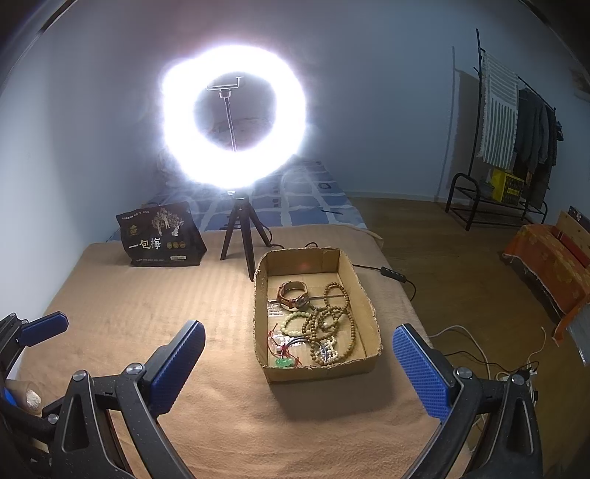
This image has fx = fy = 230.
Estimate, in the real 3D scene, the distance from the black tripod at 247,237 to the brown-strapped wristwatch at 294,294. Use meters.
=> 0.16 m
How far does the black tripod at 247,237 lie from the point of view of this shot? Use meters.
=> 0.48 m
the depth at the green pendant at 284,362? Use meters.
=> 0.31 m
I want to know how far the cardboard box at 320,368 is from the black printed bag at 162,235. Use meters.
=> 0.49 m
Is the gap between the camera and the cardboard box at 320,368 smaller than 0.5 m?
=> yes
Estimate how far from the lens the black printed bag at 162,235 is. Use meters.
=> 0.50 m
